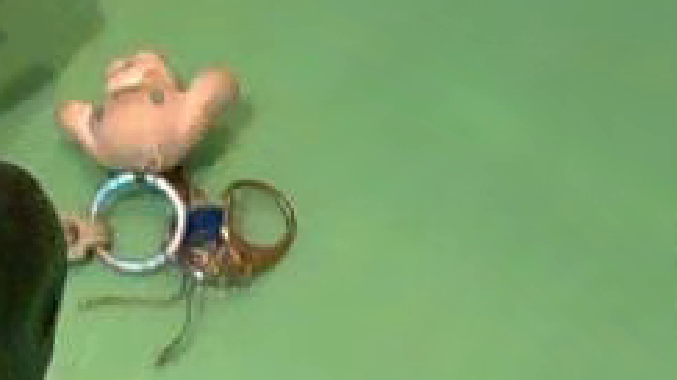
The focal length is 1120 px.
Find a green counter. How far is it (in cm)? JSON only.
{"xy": [597, 115], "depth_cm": 35.6}
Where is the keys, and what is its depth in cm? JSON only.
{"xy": [176, 223], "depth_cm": 31.3}
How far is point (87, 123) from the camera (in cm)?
32.9
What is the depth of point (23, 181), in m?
0.10
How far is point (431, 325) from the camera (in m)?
0.30
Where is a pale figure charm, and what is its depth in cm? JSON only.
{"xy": [142, 109], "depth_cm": 31.3}
